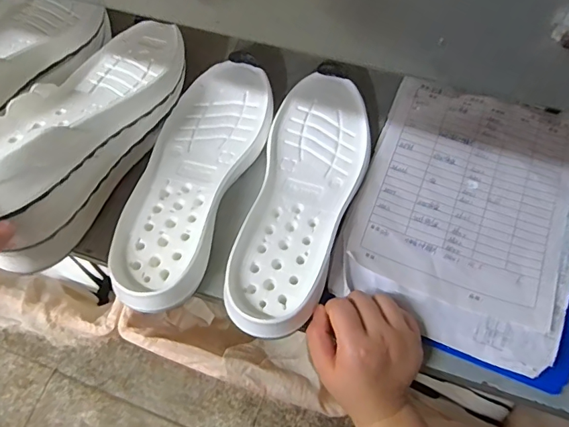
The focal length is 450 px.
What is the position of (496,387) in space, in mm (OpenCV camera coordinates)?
(183, 150, 387)

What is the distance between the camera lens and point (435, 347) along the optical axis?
1.323 feet

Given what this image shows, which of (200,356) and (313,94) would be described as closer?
(313,94)

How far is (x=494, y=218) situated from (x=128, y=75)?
0.40 meters

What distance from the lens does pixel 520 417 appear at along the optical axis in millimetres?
1011

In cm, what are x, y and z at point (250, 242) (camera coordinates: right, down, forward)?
(-3.2, 2.7, 42.0)

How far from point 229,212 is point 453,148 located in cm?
24.4

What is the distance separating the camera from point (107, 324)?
866 millimetres

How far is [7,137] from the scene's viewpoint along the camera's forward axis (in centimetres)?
39.9

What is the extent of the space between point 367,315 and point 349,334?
0.02 m

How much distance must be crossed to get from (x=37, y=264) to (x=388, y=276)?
1.118 ft

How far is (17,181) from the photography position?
0.34 m

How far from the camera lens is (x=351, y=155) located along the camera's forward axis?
1.529ft

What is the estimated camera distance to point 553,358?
0.38 m

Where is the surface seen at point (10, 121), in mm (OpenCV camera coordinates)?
(-245, -82, 402)

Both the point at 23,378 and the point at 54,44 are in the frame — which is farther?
the point at 23,378

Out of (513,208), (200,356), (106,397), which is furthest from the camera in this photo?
(106,397)

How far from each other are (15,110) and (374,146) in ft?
1.14

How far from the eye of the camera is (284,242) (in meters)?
0.42

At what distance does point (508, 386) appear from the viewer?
15.13 inches

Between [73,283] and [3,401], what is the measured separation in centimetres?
52.1

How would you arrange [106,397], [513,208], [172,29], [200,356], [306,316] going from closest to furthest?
1. [306,316]
2. [513,208]
3. [172,29]
4. [200,356]
5. [106,397]

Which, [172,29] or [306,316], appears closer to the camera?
[306,316]
